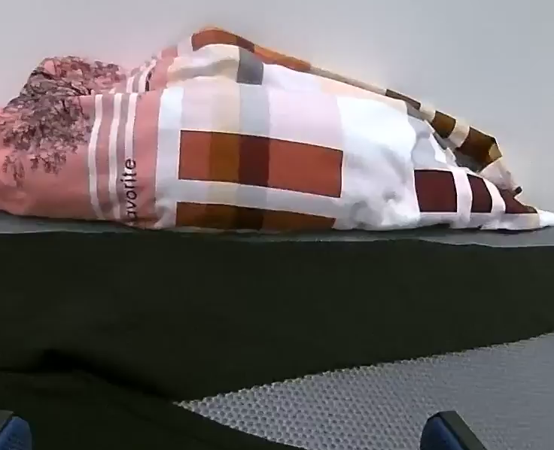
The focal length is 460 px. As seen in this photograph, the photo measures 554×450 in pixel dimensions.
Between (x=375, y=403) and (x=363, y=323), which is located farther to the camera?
(x=363, y=323)

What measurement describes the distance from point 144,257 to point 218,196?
0.10 metres

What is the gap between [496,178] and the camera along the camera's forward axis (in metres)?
0.59

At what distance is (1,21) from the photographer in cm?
53.7

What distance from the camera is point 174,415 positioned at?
0.929ft

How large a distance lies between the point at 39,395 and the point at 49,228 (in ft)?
0.87

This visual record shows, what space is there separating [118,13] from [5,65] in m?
0.19

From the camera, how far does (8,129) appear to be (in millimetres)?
492

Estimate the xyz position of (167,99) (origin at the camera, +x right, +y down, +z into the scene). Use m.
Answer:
(-0.113, -0.135, 0.470)

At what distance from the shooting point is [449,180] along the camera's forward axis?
1.767ft

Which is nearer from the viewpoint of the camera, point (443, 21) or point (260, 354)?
point (260, 354)

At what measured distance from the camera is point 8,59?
56.7 centimetres

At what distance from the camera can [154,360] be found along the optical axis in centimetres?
32.5

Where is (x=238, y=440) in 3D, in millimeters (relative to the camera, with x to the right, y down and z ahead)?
(-23, 139, 277)

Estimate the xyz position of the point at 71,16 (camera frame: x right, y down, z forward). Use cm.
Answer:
(-27.1, -29.7, 54.7)

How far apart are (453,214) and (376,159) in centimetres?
12.1

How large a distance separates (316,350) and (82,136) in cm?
32.7

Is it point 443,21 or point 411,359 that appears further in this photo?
point 443,21

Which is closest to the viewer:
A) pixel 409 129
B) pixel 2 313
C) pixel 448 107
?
pixel 2 313

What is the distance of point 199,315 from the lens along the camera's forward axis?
0.38 meters

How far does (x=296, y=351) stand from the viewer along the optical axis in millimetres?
363

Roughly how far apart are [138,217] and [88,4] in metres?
0.32

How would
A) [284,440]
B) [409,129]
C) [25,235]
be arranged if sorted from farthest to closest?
[409,129] > [25,235] > [284,440]
